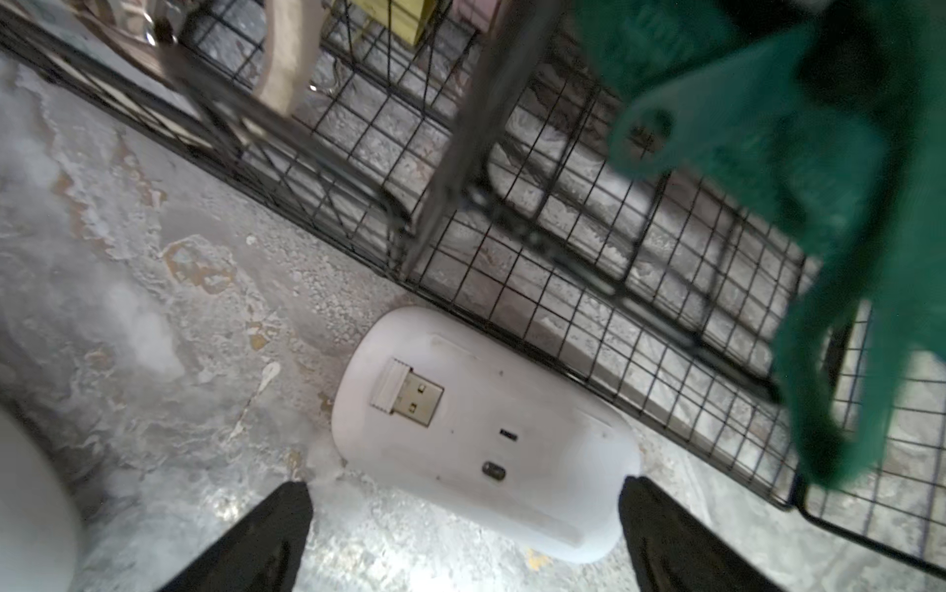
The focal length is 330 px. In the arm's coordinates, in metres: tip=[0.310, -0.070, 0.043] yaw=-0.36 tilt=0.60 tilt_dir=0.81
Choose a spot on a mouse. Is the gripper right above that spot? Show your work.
Mouse: pixel (476, 430)
Where the gripper would land: (460, 479)
Error right in the image ≈ 0.006 m
Error up in the image ≈ 0.013 m
Image right, in the arm's axes = (cos(yaw), sin(yaw)) = (cos(-0.36), sin(-0.36)) = (0.936, -0.352)
Image up, in the arm's axes = (-sin(yaw), cos(yaw)) = (0.352, 0.936)
Move = error right × image right + error up × image up = 0.006 × (0.936, -0.352) + 0.013 × (0.352, 0.936) = (0.010, 0.010) m
New position = tip + move = (0.310, -0.070) + (0.010, 0.010) = (0.320, -0.060) m
Length of the move = √(0.010² + 0.010²) = 0.014 m
Lined up (within 0.02 m)? 0.014 < 0.02, so yes
